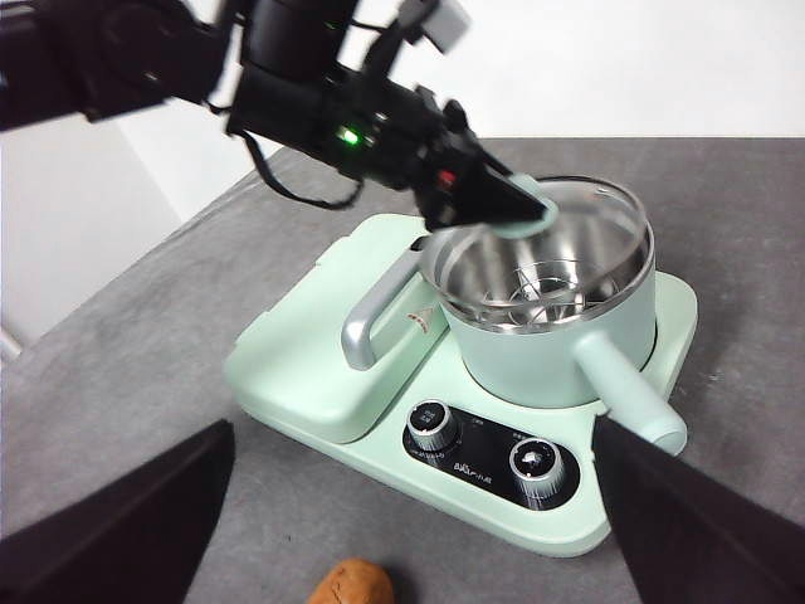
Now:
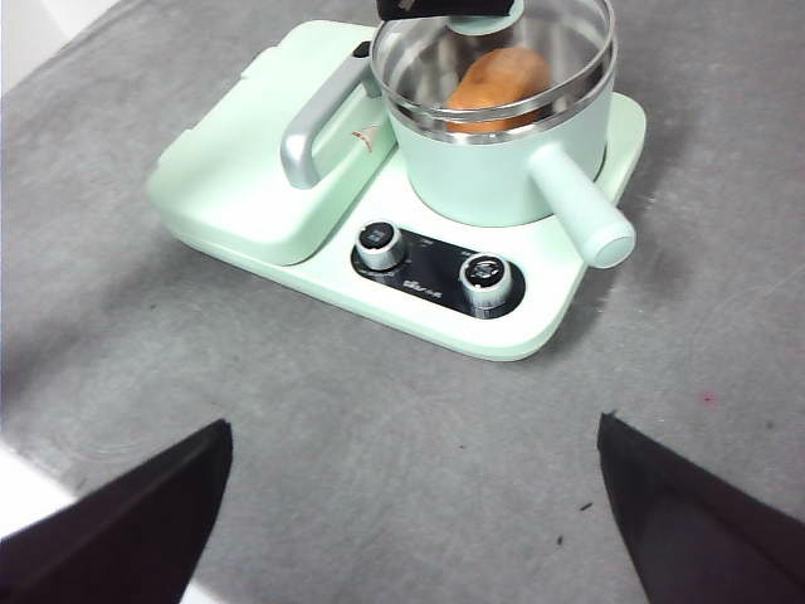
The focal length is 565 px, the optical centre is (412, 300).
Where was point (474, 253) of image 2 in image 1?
[525, 436]
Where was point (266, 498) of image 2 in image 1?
out of view
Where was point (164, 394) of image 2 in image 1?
[217, 574]
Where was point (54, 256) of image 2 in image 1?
[138, 424]
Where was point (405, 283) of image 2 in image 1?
[456, 466]
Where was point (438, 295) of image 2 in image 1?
[488, 480]
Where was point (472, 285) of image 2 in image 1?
[522, 473]
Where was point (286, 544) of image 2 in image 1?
out of view
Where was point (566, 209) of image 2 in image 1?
[614, 399]
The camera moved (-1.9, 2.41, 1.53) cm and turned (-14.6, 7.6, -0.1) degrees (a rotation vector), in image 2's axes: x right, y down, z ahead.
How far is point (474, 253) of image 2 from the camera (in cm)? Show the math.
Match in image 1: (525, 436)
Lens distortion: small
Corrected for the turn = (525, 436) rotated by (14.6, -7.6, 0.1) degrees = (446, 288)
Shift in y = 288 - 253 = 35 px
Pixels from centre = 288 - 300 = -12 px
Depth = (focal length × move down - pixels from centre × move ahead) / shift = (565 × 2.41 - (-12) × 1.53) / 35 = (1361.65 - (-18.36)) / 35 = 1380.01 / 35 = 39.4 cm
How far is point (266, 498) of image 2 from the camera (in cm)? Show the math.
Match in image 1: out of view, so can't triangulate
Estimated depth ≈ 38.9 cm
